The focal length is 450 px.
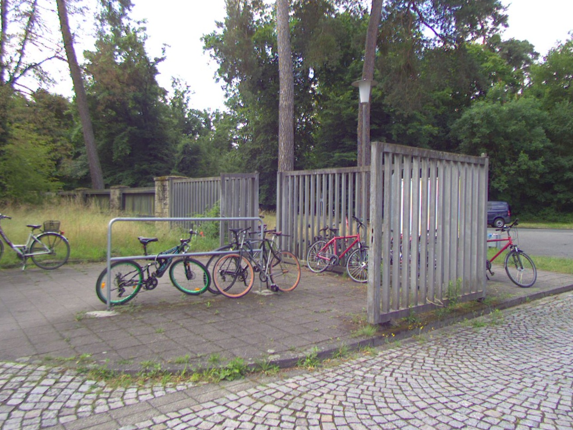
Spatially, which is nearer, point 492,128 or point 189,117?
point 492,128

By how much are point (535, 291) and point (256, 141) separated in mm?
34260

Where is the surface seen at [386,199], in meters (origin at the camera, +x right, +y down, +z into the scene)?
(1.21, -0.19, 5.43)

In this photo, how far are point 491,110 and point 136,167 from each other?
3382cm

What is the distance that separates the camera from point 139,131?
157 ft

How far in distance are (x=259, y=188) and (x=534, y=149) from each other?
41.0 meters

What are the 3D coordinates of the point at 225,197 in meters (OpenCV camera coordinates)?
(-1.58, -0.43, 11.37)

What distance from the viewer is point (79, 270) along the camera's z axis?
8.54 metres

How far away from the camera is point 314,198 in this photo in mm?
10031

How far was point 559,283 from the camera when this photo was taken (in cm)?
910

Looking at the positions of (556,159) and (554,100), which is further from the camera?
(554,100)

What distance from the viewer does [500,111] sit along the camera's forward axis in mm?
38340

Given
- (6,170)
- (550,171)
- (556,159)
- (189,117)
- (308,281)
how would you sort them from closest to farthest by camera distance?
(308,281)
(6,170)
(556,159)
(550,171)
(189,117)

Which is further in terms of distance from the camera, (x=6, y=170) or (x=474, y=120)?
(x=474, y=120)

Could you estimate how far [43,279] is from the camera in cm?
758

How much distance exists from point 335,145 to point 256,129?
782 cm

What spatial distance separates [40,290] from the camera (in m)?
6.71

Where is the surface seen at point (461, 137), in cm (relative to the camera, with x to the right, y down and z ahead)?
(1546, -659, 3963)

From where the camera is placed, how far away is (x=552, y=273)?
10.4 meters

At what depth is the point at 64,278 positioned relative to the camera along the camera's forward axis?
25.2 ft

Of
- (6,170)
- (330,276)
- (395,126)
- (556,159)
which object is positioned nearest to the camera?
(330,276)

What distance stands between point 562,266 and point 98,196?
20856mm

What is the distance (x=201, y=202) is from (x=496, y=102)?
3348 centimetres
